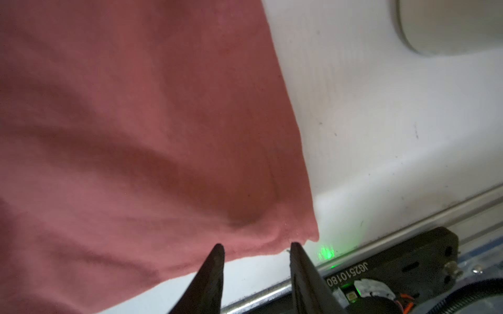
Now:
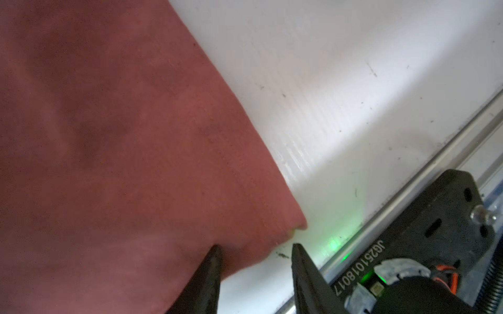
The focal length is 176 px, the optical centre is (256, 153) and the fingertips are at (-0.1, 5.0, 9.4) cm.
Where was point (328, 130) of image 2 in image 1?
[360, 171]
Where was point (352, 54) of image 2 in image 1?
[404, 115]
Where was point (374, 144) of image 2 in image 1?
[392, 191]
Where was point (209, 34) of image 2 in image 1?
[294, 69]
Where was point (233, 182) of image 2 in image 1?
[273, 193]
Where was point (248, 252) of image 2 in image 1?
[268, 245]
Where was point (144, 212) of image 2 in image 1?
[204, 199]
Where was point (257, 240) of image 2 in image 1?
[277, 238]
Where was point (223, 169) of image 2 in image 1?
[269, 180]
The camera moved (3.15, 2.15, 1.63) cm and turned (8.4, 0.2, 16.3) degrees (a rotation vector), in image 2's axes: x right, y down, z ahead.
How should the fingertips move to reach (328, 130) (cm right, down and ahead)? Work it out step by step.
Same point in image 1: (360, 171)
Lens distortion: small, but non-square pixels can throw off triangulation
Estimated depth ≈ 10.2 cm
Right of the camera = (x − centre x) × depth ÷ focal length = (328 − 256) × 10.2 ÷ 176 = 4.2 cm
Down from the camera = (y − centre y) × depth ÷ focal length = (130 − 153) × 10.2 ÷ 176 = -1.3 cm
Offset = (right, down, depth) − fingertips = (4.2, -1.3, 10.2) − (-0.1, 5.0, 9.4) = (4.3, -6.3, 0.8) cm
Between the fingers? no
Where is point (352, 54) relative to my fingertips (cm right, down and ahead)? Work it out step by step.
Same point in image 1: (404, 115)
Lens distortion: small
Without the rotation = (404, 115) rotated by (-8.4, -0.2, -16.3) degrees = (385, 103)
Parallax in y = 103 − 54 = 49 px
Pixels from centre = 103 − 153 = -50 px
Depth = (focal length × move down − pixels from centre × move ahead) ÷ parallax = (176 × 2.15 − (-50) × 1.63) ÷ 49 = (378.4 − (-81.5)) ÷ 49 = 459.9 ÷ 49 = 9.4 cm
Right of the camera ≈ 5.1 cm
Down from the camera ≈ -5.0 cm
Offset = (right, down, depth) − fingertips = (5.1, -5.0, 9.4) − (-0.1, 5.0, 9.4) = (5.2, -10.0, 0.0) cm
Between the fingers? no
